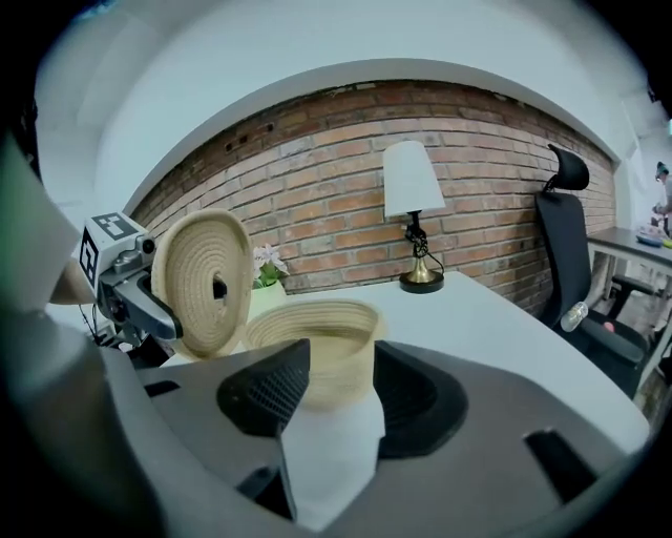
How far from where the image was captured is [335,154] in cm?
45.8

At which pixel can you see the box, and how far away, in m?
(314, 346), 0.258 m

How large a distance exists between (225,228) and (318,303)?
0.186 m

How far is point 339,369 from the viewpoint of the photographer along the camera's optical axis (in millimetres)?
132

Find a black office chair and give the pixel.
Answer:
[567, 243]

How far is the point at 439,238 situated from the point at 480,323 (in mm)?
332

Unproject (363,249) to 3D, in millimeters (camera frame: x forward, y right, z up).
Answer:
(522, 86, 54)

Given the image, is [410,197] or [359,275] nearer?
[410,197]

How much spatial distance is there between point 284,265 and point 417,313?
0.436m

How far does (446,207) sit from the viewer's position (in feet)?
1.482

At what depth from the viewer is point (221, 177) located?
20.38 inches

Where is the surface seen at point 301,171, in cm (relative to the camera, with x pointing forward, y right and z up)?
(48.4, -12.3, 31.8)

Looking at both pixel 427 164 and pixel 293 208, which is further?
pixel 293 208

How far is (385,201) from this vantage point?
39.8 centimetres

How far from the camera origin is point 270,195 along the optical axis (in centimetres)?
51.8

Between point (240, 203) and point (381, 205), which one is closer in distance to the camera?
point (381, 205)

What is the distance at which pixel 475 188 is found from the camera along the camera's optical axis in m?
0.418

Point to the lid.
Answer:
(200, 278)

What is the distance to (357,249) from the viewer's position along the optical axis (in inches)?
20.67

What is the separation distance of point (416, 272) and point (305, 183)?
1.487 feet
